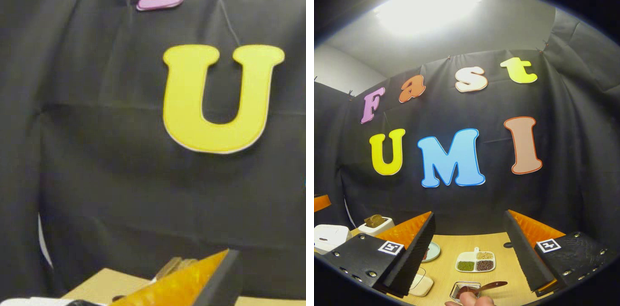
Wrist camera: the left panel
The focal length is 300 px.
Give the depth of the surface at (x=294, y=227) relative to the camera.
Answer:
67 centimetres.
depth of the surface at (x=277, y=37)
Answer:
68 centimetres.
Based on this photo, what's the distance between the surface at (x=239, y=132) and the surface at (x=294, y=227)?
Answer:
32 centimetres.
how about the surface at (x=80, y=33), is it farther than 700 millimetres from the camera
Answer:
Yep.
